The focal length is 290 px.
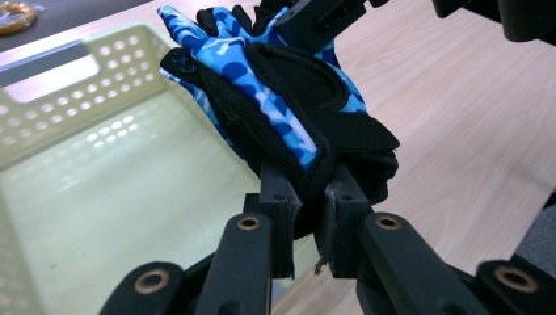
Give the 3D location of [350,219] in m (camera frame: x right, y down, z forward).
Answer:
(0.018, 0.015, 0.071)

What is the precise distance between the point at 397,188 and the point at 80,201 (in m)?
0.31

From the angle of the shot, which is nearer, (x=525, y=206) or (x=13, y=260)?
(x=13, y=260)

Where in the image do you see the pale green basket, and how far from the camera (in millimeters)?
(80, 197), 269 millimeters

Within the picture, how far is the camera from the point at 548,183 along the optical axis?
0.947ft

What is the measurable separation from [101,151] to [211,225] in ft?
0.50

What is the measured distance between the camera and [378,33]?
436 mm

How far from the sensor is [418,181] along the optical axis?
285 millimetres

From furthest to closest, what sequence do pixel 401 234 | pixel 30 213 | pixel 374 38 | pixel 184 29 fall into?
1. pixel 374 38
2. pixel 30 213
3. pixel 184 29
4. pixel 401 234

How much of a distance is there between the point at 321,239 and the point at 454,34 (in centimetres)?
49.2

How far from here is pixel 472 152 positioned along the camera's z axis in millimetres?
308

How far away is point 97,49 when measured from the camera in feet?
0.95

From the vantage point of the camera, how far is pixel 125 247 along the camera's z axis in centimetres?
24.4

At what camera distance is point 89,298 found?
0.22m

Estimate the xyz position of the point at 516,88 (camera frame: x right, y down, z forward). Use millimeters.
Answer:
(311, -91, 369)

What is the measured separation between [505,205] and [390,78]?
197mm

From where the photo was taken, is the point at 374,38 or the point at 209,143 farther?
the point at 374,38

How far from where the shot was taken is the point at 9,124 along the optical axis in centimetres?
27.5
